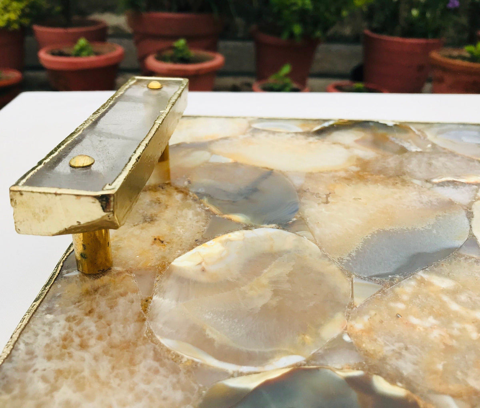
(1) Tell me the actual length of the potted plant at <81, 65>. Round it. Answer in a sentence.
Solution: The estimated length of the potted plant at <81, 65> is 19 centimeters.
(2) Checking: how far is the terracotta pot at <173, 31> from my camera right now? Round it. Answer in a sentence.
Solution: Looking through the camera, the terracotta pot at <173, 31> is about 178 centimeters away.
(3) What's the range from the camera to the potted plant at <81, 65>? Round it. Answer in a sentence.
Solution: In this image, the depth of the potted plant at <81, 65> is roughly 166 centimeters.
